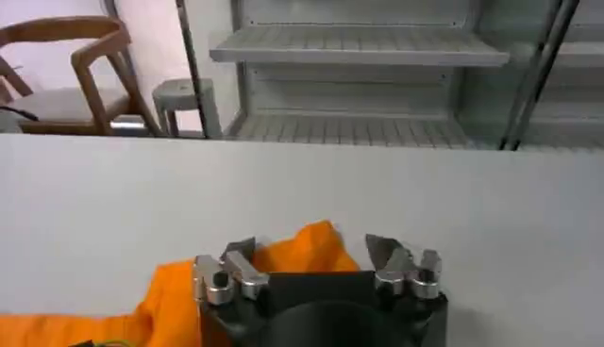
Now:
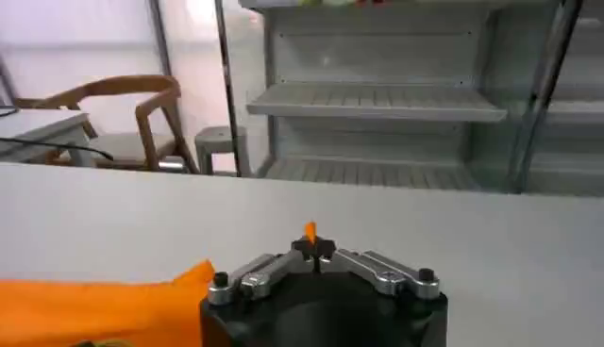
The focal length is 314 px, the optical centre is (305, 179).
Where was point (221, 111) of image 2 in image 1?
[181, 60]
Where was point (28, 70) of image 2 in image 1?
out of view
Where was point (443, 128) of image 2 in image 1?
[432, 77]
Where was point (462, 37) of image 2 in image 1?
out of view
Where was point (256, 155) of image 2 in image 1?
[225, 111]
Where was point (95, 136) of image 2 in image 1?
[30, 93]
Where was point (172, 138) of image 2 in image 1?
[124, 93]
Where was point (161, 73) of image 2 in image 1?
[105, 13]
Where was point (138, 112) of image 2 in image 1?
[75, 62]
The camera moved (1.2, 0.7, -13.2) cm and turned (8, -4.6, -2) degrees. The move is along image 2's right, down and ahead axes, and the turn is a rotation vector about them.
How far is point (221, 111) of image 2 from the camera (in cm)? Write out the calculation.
Match in image 1: (181, 60)
Lens distortion: small
Without the rotation = (181, 60) rotated by (-8, 4.6, 2) degrees = (217, 107)
Disparity in x = 217 - 221 = -4 px, too small to triangulate
Depth ~ 186.1 cm
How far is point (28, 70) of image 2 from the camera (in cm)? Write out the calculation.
Match in image 1: out of view, so can't triangulate
Depth ~ 202.5 cm
